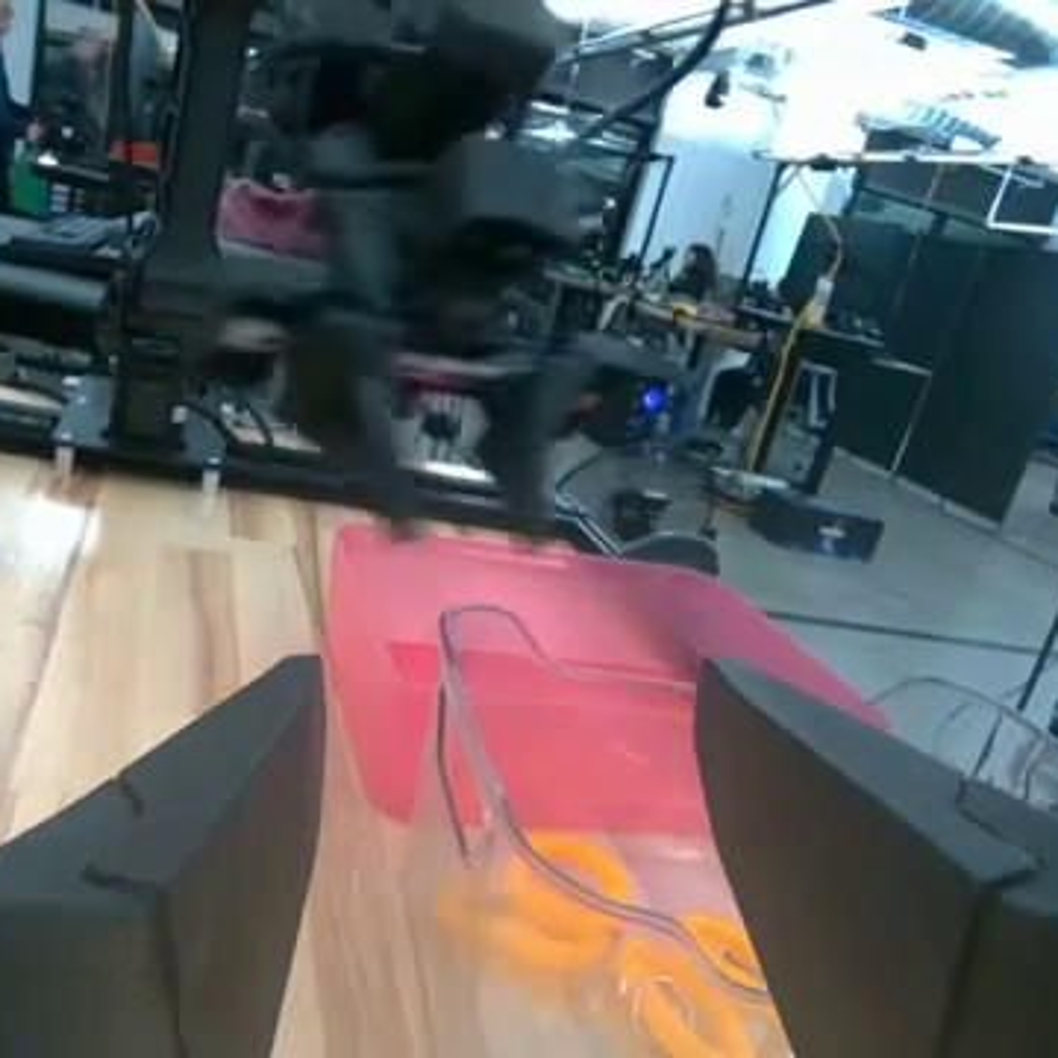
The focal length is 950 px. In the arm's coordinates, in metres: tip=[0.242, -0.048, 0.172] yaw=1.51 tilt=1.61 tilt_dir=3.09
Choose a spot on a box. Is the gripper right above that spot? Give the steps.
Box: pixel (586, 794)
Spot straight below the gripper: below the picture
Error right in the picture: about 0.100 m
Error up in the picture: about 0.261 m
Picture right, in the arm's axes = (cos(yaw), sin(yaw)) = (cos(1.51), sin(1.51)) = (0.061, 0.998)
Picture up, in the arm's axes = (-sin(yaw), cos(yaw)) = (-0.998, 0.061)
Move = error right * picture right + error up * picture up = 0.100 * (0.061, 0.998) + 0.261 * (-0.998, 0.061) = (-0.254, 0.116) m
Target = tip + move = (0.242, -0.048) + (-0.254, 0.116) = (-0.012, 0.068) m
Length of the move = sqrt((-0.254)^2 + 0.116^2) = 0.279 m
Lined up (within 0.02 m)? 0.279 >= 0.02, so no
